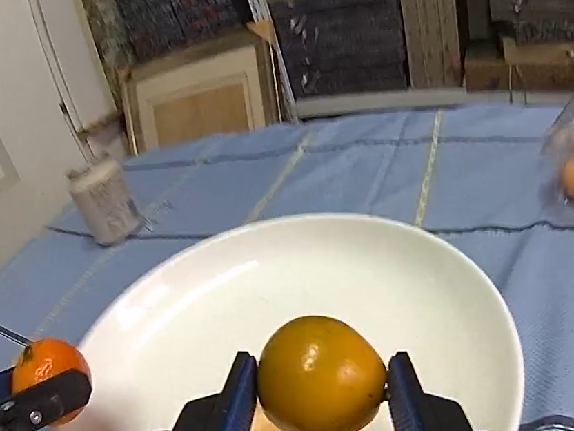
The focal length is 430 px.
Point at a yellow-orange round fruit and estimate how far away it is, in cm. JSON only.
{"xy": [321, 378], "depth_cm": 10.7}
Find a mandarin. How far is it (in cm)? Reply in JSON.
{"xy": [48, 368], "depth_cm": 17.0}
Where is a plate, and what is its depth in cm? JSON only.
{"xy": [299, 267], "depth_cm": 29.9}
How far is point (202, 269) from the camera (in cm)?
30.4
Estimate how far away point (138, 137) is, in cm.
146.6
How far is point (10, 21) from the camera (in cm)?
97.4
